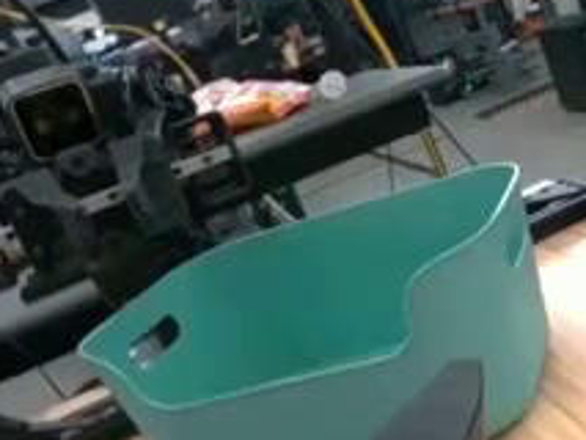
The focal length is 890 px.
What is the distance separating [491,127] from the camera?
16.901ft

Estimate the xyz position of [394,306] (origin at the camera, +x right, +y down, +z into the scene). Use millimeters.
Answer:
(75, 63, 655)

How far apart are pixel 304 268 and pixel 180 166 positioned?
0.407 feet

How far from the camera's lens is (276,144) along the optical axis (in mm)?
1078

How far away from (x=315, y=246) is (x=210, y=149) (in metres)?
0.105

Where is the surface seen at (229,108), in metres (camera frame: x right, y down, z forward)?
(-0.075, -0.143, 1.195)

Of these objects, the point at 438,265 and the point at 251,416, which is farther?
the point at 251,416

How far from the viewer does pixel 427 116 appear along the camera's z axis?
109.3 centimetres

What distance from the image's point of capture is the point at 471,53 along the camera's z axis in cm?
541.5

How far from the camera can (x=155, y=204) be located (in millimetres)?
561

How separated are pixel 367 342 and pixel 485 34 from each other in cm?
497.9

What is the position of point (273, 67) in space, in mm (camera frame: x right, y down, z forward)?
(-22, -221, 1337)

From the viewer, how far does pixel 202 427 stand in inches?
21.22

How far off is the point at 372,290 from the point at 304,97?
0.592m

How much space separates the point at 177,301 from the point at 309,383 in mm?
182

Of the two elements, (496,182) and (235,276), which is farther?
(235,276)

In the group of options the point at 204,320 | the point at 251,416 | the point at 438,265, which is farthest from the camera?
the point at 204,320

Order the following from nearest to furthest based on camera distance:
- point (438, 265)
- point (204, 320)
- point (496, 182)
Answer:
point (438, 265)
point (496, 182)
point (204, 320)

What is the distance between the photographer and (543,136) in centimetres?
463.0

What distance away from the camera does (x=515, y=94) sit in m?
5.608

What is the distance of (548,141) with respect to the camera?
4.423 metres

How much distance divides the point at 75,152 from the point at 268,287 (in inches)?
6.67

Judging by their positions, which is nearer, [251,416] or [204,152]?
[251,416]
